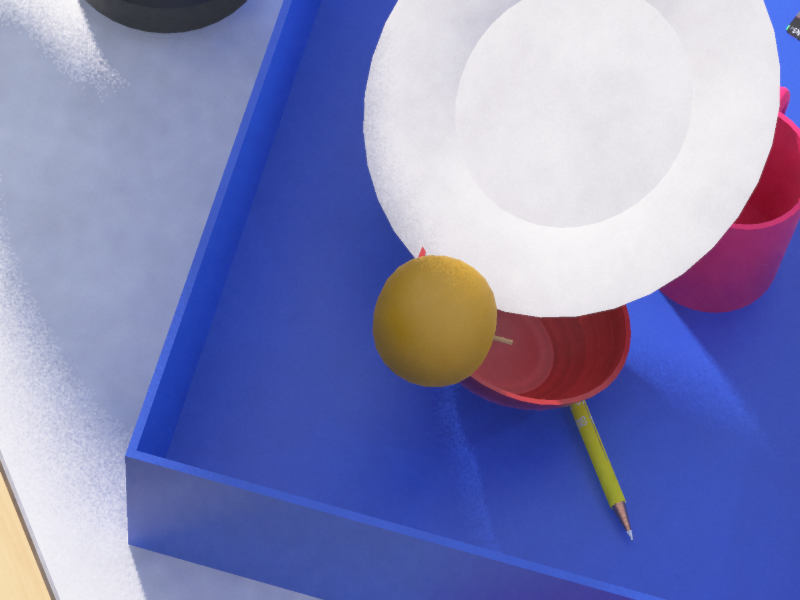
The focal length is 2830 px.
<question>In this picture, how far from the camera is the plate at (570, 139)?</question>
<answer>The range from the camera to the plate at (570, 139) is 5.0 feet.</answer>
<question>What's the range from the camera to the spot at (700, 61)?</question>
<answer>The spot at (700, 61) sits 4.9 feet from the camera.</answer>
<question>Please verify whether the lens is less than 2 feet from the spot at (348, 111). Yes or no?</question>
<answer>No</answer>
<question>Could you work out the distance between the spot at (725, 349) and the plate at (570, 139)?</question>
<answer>The Euclidean distance from the spot at (725, 349) to the plate at (570, 139) measures 0.5 feet.</answer>
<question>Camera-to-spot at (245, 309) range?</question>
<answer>The camera sees the spot at (245, 309) at a depth of 5.2 feet.</answer>
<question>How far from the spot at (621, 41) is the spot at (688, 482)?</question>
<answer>Measured in 3D, the distance from the spot at (688, 482) to the spot at (621, 41) is 0.8 feet.</answer>
